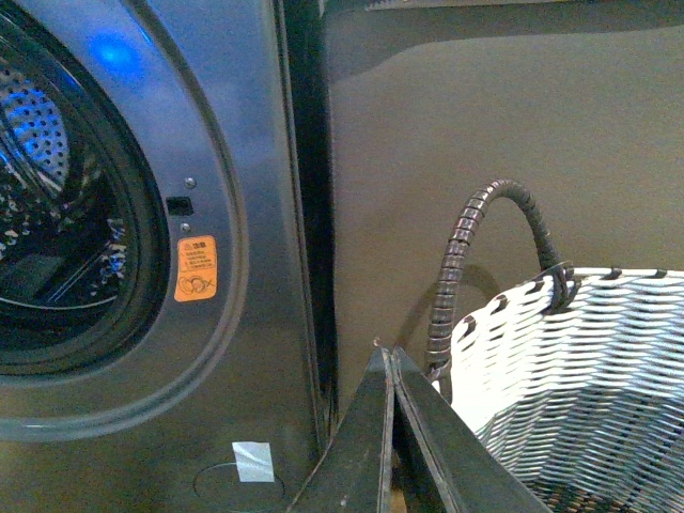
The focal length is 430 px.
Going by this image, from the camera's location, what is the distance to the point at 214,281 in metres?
0.36

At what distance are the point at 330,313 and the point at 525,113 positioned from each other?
0.24 meters

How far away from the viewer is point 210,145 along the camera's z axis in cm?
30.2

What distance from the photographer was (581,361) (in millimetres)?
348

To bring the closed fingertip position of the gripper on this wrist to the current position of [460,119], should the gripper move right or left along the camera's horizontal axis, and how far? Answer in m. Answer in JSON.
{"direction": "right", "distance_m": 0.076}

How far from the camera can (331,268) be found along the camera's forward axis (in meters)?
0.40

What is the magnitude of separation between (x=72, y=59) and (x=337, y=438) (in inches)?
12.78

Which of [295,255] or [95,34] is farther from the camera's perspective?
[295,255]

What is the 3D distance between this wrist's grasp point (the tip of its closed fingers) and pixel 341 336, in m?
0.32

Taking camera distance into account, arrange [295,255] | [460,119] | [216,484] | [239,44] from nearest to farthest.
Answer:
[239,44] < [460,119] < [295,255] < [216,484]

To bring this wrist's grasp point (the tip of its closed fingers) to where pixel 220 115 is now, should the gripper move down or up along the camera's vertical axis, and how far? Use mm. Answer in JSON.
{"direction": "up", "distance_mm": 122}

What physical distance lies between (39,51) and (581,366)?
46.7cm

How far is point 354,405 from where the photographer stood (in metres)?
0.08

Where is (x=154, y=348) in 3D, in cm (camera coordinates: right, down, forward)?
(-18.1, 8.4, 40.7)

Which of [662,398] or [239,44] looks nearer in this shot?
[239,44]

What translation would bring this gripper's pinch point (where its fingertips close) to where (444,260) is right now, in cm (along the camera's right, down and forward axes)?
(4.3, -2.3, 11.4)

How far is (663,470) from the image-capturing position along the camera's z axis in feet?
1.30

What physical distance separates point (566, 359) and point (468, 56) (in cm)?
24.8

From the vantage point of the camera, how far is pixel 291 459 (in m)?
0.47

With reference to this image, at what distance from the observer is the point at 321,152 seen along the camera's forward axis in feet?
1.12

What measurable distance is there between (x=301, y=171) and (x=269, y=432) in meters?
0.28

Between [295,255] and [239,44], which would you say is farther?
[295,255]

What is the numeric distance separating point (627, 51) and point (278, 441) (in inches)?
17.95

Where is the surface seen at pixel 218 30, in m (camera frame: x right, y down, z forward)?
(-0.077, -0.144, 0.263)

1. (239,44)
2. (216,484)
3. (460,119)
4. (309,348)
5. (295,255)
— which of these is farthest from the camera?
(216,484)

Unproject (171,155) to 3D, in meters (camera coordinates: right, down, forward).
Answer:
(-0.124, -0.077, 0.308)

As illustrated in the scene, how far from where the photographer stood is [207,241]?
1.125 ft
